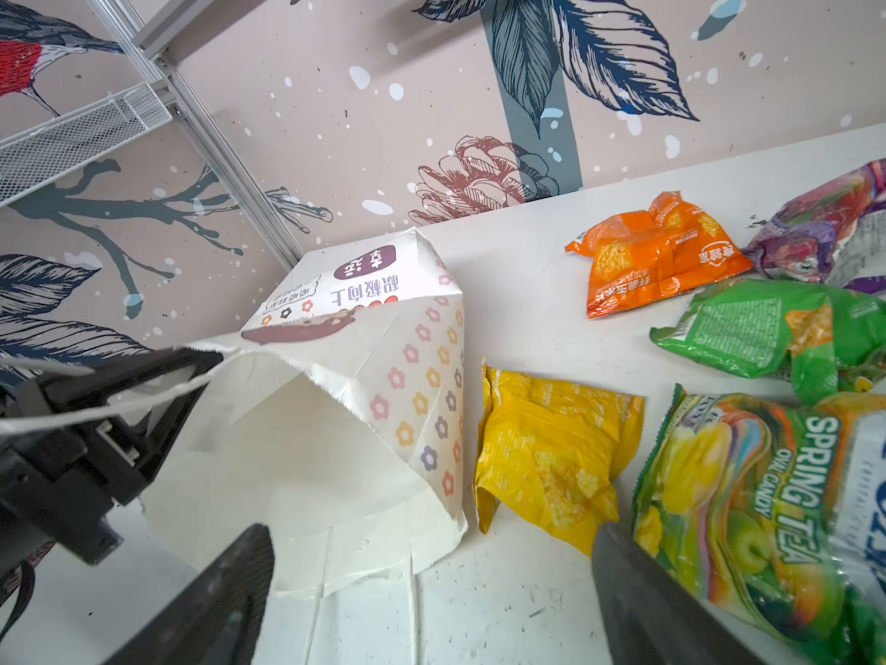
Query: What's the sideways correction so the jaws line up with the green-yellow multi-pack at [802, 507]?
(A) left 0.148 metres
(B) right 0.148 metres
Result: (B) right 0.148 metres
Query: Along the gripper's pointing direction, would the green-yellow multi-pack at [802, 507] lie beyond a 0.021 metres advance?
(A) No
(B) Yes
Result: (B) Yes
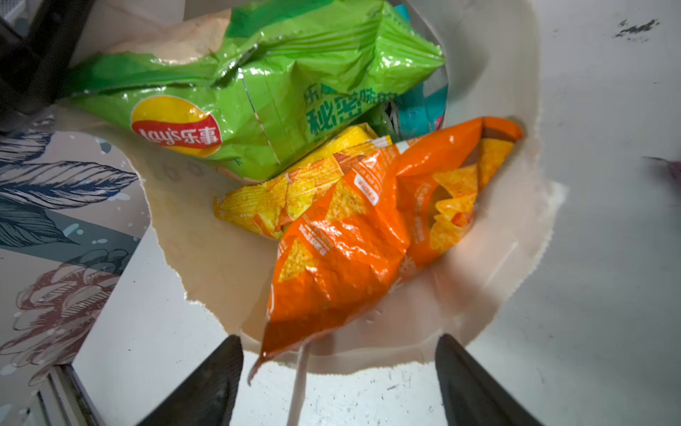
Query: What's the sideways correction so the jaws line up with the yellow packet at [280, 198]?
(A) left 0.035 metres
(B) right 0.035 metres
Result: (A) left 0.035 metres
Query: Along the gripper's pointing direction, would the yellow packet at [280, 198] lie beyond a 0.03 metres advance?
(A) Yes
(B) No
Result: (A) Yes
